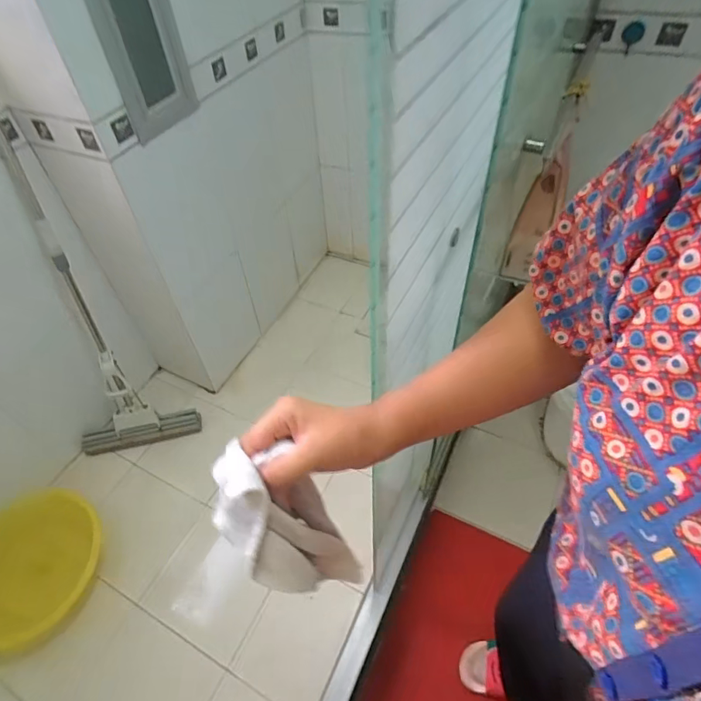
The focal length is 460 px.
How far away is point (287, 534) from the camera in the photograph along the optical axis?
365mm

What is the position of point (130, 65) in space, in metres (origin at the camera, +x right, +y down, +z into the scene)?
(-0.505, -0.652, 1.003)

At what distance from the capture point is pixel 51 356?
1300 mm

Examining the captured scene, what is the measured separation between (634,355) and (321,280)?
1822 millimetres

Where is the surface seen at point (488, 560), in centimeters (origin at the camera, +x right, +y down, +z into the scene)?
(36.7, 56.7, 128.6)

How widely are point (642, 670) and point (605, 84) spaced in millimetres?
1226

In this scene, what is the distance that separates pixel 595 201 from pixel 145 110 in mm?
1063

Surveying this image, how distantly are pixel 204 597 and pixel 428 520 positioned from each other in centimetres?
63.8

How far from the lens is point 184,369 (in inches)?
66.96

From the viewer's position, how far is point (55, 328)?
129.6cm

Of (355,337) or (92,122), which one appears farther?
(355,337)

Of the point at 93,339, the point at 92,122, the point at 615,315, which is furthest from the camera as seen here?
the point at 93,339

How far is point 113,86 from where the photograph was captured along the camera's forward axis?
3.136ft

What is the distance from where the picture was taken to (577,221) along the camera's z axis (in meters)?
0.335

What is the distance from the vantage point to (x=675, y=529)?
221 millimetres

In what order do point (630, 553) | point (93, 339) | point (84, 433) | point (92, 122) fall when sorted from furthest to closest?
1. point (84, 433)
2. point (93, 339)
3. point (92, 122)
4. point (630, 553)

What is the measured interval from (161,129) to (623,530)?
122.5 cm

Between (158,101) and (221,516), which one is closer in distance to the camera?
(221,516)

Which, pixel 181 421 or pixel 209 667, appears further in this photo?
pixel 181 421

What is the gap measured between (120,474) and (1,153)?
957 millimetres

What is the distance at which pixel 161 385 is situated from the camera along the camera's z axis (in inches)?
65.99

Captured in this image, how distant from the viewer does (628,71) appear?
1.076 meters

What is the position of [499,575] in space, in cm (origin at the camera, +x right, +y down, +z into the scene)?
(39.1, 60.2, 127.1)
